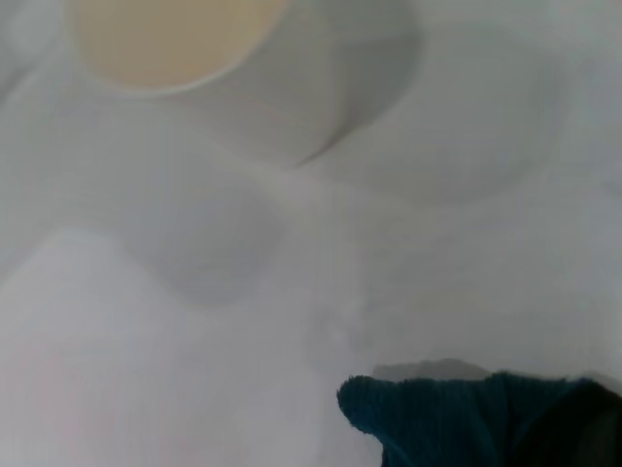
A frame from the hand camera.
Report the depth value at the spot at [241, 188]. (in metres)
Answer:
I'd estimate 0.25 m.
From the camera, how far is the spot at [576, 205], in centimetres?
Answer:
It's roughly 21 cm from the lens.
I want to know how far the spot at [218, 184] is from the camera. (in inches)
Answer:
I'd estimate 10 in.
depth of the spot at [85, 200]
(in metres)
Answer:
The depth is 0.27 m.
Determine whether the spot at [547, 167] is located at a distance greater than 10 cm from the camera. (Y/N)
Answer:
Y.
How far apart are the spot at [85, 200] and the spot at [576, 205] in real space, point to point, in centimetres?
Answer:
Close to 20 cm.
